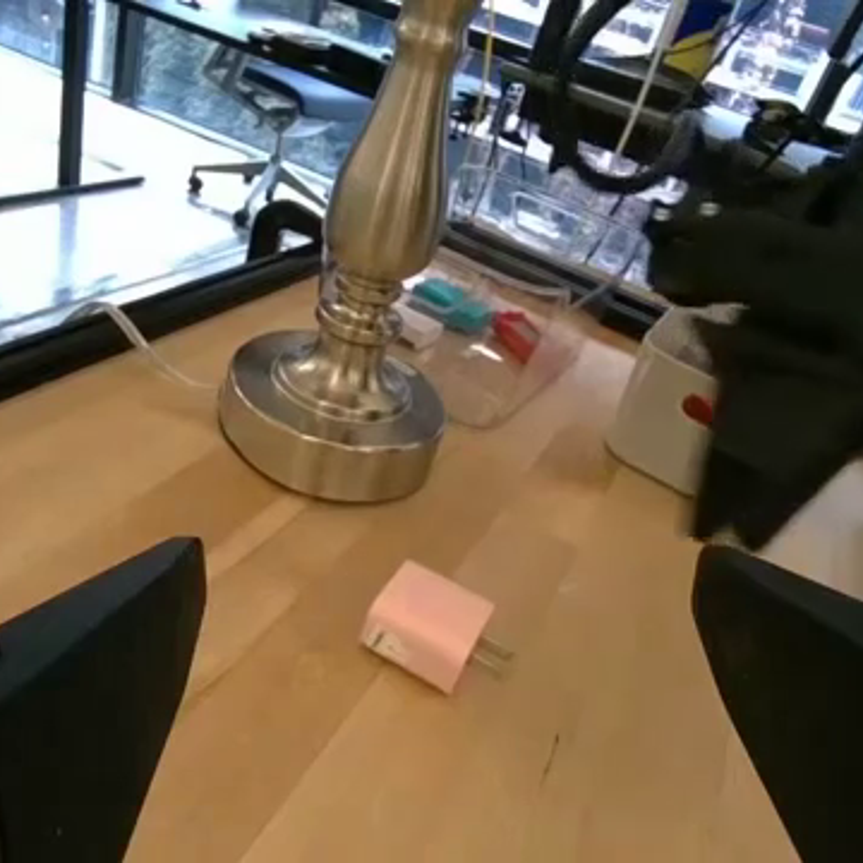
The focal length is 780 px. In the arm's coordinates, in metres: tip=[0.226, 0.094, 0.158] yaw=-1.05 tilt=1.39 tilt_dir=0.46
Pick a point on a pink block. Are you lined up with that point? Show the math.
Pink block: pixel (427, 619)
Going straight down, the gripper lands: below the picture
Error right in the picture ~ 0.056 m
Error up in the picture ~ 0.156 m
Picture right, in the arm's axes = (cos(yaw), sin(yaw)) = (cos(-1.05), sin(-1.05)) = (0.498, -0.867)
Picture up, in the arm's axes = (-sin(yaw), cos(yaw)) = (0.867, 0.498)
Move = error right * picture right + error up * picture up = 0.056 * (0.498, -0.867) + 0.156 * (0.867, 0.498) = (0.163, 0.029) m
Goal = tip + move = (0.226, 0.094) + (0.163, 0.029) = (0.389, 0.123) m
Distance to move = sqrt(0.163**2 + 0.029**2) = 0.166 m
Lined up (within 0.02 m)? 0.166 >= 0.02, so no
